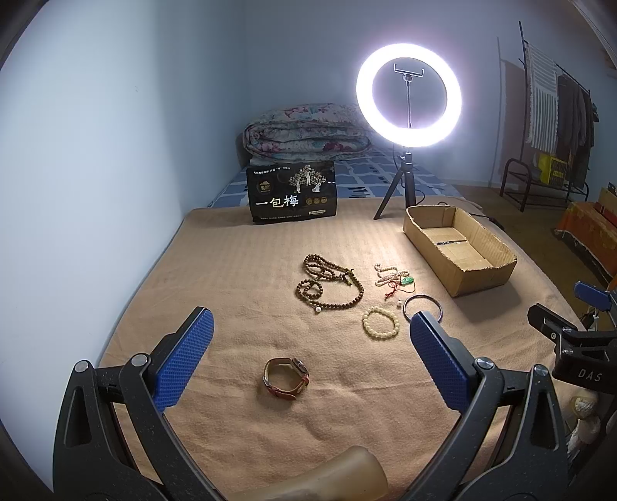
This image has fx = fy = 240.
* **the black printed box at pixel (284, 192) end-to-end length:** 23.1cm
* **closer one (the cardboard box at pixel (463, 253), the tripod):** the cardboard box
* **breadth of the black printed box at pixel (284, 192):** 14.8cm
